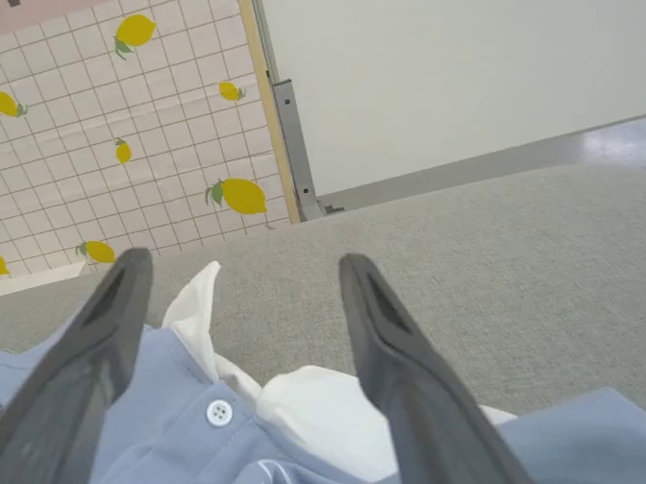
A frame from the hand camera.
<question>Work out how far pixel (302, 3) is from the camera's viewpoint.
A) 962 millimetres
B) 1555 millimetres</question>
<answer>A)</answer>
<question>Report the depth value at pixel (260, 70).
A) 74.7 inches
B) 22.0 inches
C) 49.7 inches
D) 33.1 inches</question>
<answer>D)</answer>
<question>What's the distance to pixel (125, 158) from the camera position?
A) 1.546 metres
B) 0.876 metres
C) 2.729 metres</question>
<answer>B)</answer>
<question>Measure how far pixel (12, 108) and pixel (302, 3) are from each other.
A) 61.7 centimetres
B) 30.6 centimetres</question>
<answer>A)</answer>
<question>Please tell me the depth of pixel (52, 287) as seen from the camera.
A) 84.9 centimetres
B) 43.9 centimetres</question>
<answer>B)</answer>
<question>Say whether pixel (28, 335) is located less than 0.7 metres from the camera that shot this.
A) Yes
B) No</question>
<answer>A)</answer>
